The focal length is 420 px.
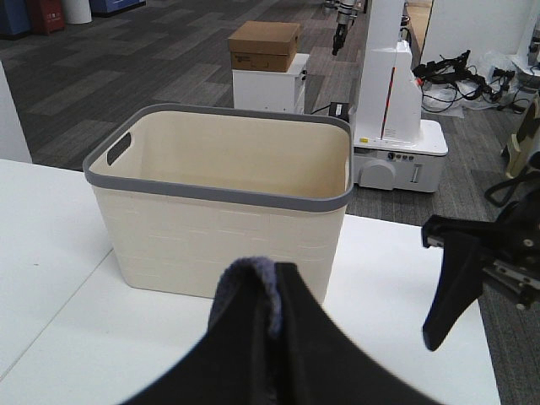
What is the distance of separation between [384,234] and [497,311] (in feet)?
3.691

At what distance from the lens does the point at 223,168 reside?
76.4 centimetres

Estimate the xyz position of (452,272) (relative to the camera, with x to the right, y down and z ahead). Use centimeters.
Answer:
(15.1, 7.3, 34.5)

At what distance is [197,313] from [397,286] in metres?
0.309

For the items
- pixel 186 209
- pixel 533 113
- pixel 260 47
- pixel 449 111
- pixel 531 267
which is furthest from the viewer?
pixel 449 111

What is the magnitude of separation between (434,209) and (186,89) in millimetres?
2322

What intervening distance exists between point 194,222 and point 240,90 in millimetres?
1845

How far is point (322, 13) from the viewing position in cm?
589.9

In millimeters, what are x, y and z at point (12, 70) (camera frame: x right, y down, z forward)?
(-2401, -1065, 3936)

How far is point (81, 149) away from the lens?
105.02 inches

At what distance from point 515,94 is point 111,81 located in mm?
3397

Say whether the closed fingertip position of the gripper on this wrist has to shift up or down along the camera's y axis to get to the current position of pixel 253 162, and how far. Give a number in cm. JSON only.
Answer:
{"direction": "up", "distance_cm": 7.1}

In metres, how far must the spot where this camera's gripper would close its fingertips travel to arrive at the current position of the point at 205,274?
0.492

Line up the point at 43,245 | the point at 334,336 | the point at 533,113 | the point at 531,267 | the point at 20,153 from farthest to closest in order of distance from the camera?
the point at 533,113 → the point at 20,153 → the point at 43,245 → the point at 531,267 → the point at 334,336

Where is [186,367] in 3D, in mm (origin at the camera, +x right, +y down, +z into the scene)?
(-14, 30, 69)

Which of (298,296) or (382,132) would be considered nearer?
(298,296)

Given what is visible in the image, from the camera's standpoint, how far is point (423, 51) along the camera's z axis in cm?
365.6

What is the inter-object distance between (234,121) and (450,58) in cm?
345.9

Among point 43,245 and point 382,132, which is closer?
point 43,245

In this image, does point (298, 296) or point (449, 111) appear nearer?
point (298, 296)

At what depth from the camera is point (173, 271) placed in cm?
60.2

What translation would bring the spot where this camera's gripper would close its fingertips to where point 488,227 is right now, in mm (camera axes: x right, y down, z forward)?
(193, 6, 249)

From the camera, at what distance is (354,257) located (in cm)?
70.7

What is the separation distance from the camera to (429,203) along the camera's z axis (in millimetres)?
2219

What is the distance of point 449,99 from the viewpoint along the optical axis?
337.8 cm

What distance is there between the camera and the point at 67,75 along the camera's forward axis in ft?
12.571

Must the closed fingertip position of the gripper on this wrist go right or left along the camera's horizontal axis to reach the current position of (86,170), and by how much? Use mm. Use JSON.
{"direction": "left", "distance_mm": 234}
